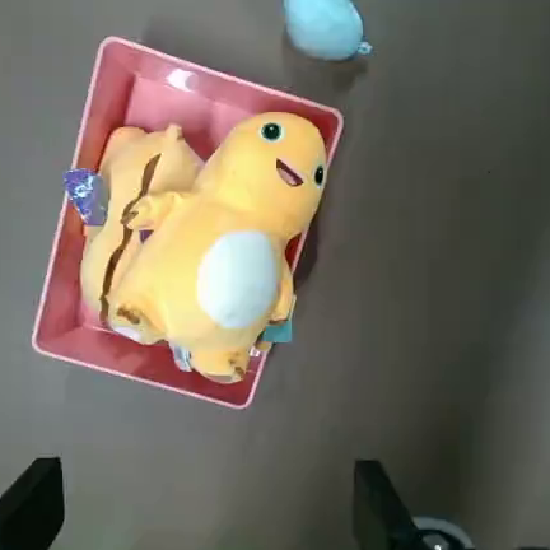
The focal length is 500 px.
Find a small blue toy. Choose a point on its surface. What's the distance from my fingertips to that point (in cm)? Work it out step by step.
Where the fingertips would meet: pixel (211, 467), depth ≈ 15.6 cm
Small blue toy: pixel (324, 24), depth ≈ 48.7 cm
Forward = object depth - fingertip depth = 48.7 - 15.6 = 33.1 cm
Right of the fingertips ≈ 9.4 cm
Down from the fingertips ≈ -33.2 cm
Total distance = √(forward² + right² + down²) = √(33.1² + 9.4² + (-33.2)²) = 47.8 cm
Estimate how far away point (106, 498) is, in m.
0.658
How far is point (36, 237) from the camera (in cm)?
59.0
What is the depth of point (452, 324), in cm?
62.0
